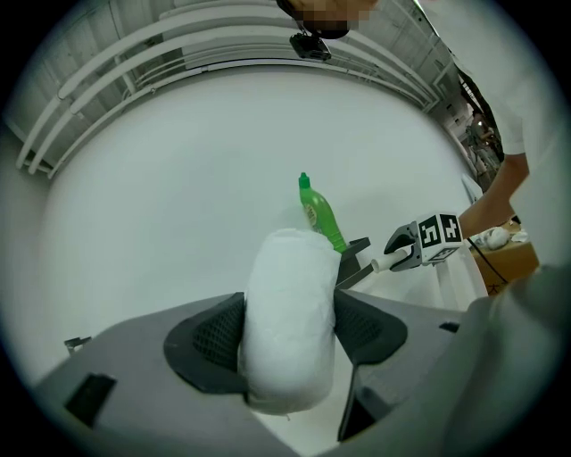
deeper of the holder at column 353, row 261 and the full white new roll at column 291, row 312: the holder
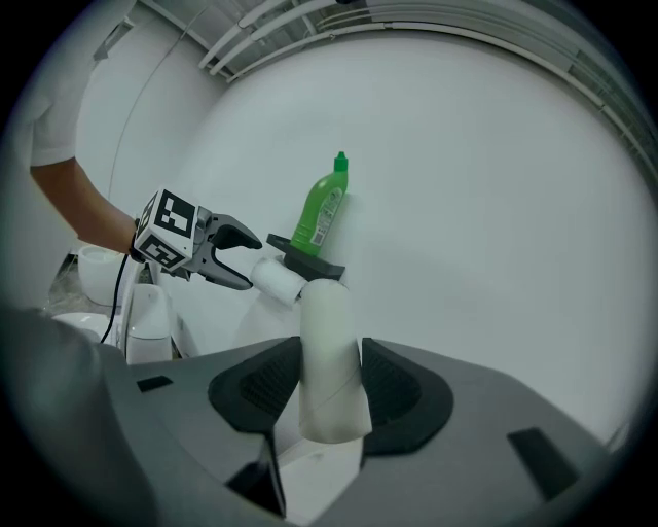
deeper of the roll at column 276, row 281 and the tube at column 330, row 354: the roll
